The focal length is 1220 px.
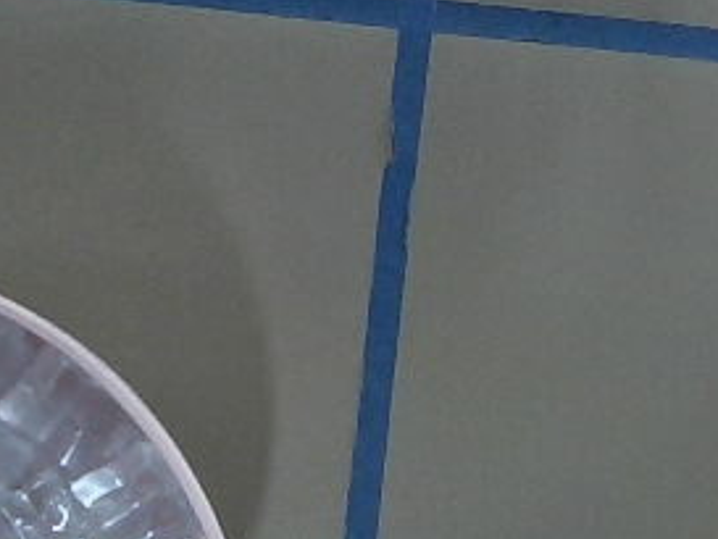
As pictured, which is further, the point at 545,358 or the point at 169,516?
the point at 545,358

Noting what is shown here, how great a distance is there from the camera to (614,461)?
378 millimetres

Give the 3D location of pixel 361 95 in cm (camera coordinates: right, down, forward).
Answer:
(0.1, -5.2, 36.4)

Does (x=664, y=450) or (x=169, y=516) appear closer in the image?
(x=169, y=516)

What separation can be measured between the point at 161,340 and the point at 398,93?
0.103m

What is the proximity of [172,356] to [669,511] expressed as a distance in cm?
15.8

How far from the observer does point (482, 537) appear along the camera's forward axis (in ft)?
1.238

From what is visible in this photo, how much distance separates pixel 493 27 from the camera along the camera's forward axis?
36.4 centimetres

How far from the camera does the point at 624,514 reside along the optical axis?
379mm

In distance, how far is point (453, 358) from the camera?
1.221 feet

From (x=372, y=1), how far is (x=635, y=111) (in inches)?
3.40

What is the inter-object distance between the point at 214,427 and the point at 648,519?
135 millimetres

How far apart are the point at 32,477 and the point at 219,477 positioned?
2.82 inches

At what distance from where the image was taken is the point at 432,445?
1.227ft

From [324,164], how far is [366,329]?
0.052 m

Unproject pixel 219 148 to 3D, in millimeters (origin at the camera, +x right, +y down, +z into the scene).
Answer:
(-42, -36, 363)

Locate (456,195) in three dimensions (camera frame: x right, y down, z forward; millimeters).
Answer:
(29, -22, 368)

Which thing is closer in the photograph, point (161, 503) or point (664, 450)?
point (161, 503)

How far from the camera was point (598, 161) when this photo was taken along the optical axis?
0.370 m

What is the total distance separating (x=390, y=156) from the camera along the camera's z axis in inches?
14.41

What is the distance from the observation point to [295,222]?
0.366m
